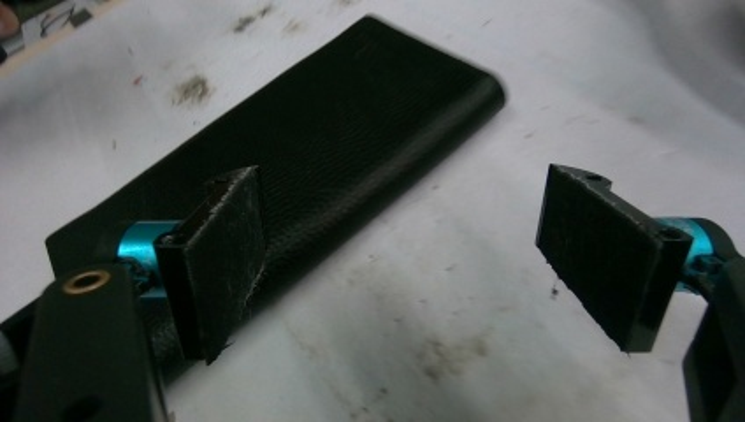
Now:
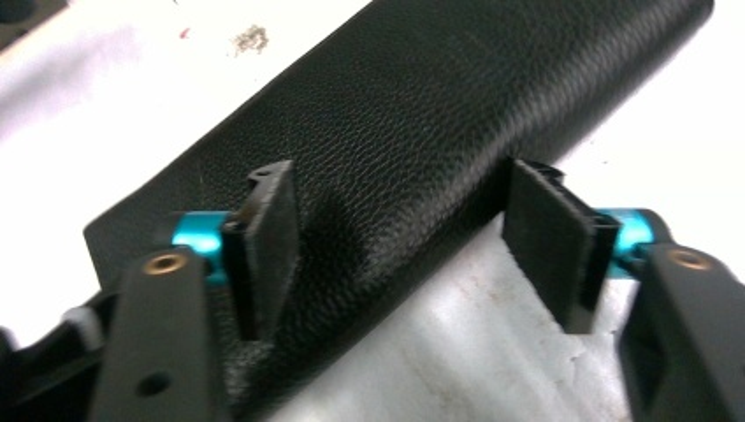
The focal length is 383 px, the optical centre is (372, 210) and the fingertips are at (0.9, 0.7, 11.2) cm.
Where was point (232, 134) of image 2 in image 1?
[177, 164]
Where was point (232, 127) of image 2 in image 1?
[178, 157]
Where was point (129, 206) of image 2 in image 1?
[85, 221]
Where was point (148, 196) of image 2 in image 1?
[101, 213]
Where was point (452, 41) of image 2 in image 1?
[339, 105]
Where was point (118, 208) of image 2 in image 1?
[75, 223]
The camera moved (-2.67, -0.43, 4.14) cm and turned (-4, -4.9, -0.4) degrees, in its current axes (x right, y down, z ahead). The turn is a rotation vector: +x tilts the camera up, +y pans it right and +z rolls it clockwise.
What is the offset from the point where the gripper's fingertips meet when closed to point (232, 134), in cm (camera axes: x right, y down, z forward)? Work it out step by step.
Match in image 1: (177, 164)
Lens distortion: small, but the shift is too small to rely on once the turn is undone
Depth by eye ≈ 13.1 cm
Right of the camera = (x - centre x) × depth / focal length = (232 - 372) × 13.1 / 383 = -4.8 cm
Down from the camera = (y - centre y) × depth / focal length = (134 - 210) × 13.1 / 383 = -2.6 cm
Offset = (right, down, depth) - fingertips = (-4.8, -2.6, 13.1) - (0.9, 0.7, 11.2) = (-5.7, -3.3, 1.9) cm
Between the fingers? no
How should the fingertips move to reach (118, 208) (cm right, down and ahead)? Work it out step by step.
Match in image 1: (75, 223)
Lens distortion: small, but the shift is too small to rely on once the turn is undone
Depth by eye ≈ 13.0 cm
Right of the camera = (x - centre x) × depth / focal length = (118 - 372) × 13.0 / 383 = -8.6 cm
Down from the camera = (y - centre y) × depth / focal length = (208 - 210) × 13.0 / 383 = -0.1 cm
Offset = (right, down, depth) - fingertips = (-8.6, -0.1, 13.0) - (0.9, 0.7, 11.2) = (-9.5, -0.8, 1.8) cm
Between the fingers? no
